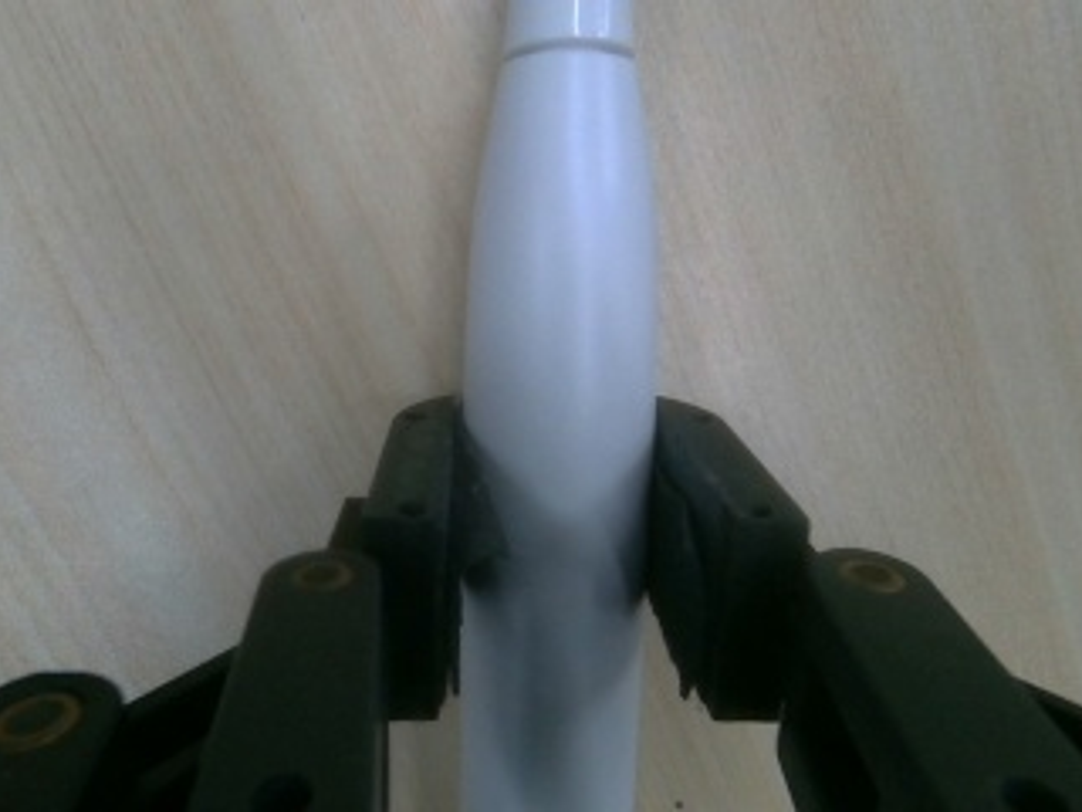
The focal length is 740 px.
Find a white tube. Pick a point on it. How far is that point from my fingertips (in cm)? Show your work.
Where the fingertips would meet: pixel (540, 448), depth ≈ 11.2 cm
White tube: pixel (566, 241), depth ≈ 8.0 cm
Forward = object depth − fingertip depth = 8.0 − 11.2 = -3.2 cm
Right of the fingertips ≈ 0.0 cm
Down from the fingertips ≈ -2.4 cm
Distance = √(forward² + right² + down²) = √((-3.2)² + 0.0² + (-2.4)²) = 4.0 cm
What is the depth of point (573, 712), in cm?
8.8
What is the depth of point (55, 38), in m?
0.096
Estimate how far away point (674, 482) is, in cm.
8.5
